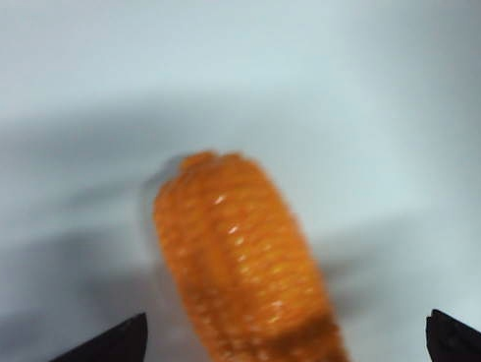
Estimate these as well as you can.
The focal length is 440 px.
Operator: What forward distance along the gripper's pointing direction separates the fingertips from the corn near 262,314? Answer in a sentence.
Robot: The remaining forward travel before the fingers are even with the corn near 262,314 is 0.8 in.
